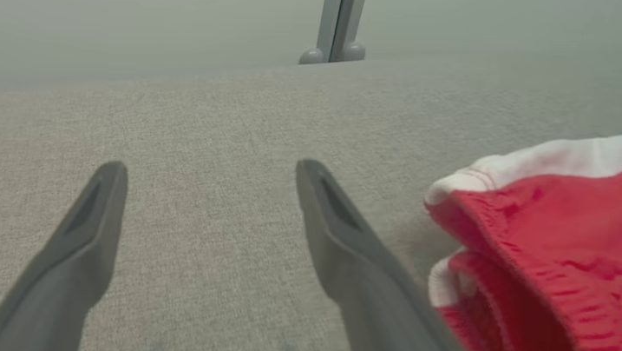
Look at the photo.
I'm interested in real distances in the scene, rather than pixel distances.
Q1. Please compute the straight-line distance between the spot at pixel (x=342, y=102) and the spot at pixel (x=21, y=66). No need to be exact.
A1. 455mm

Q2. What's the camera depth reading for the spot at pixel (x=147, y=263)? No need to be exact.
A2. It's roughly 182mm from the lens.

Q3. how far is the spot at pixel (x=4, y=36) from the spot at pixel (x=390, y=319) in real life
No need to be exact.
A3. I'd say 598mm.

Q4. Need to know the nearer one: the spot at pixel (x=342, y=102) or the spot at pixel (x=21, y=66).
A4. Should be the spot at pixel (x=342, y=102).

Q5. Taking 1000mm as the threshold, is the spot at pixel (x=4, y=36) beyond it from the camera? Answer yes or no.
A5. No

Q6. Given 300mm, is the spot at pixel (x=3, y=78) nearer the camera than that? Answer yes or no.
A6. No

Q7. What depth would a depth sensor at the camera report for the spot at pixel (x=464, y=137)? No need to be exact.
A7. Depth: 299mm.

Q8. Please report the distance between the lens and the spot at pixel (x=390, y=319). No need to be exact.
A8. Close to 72mm.

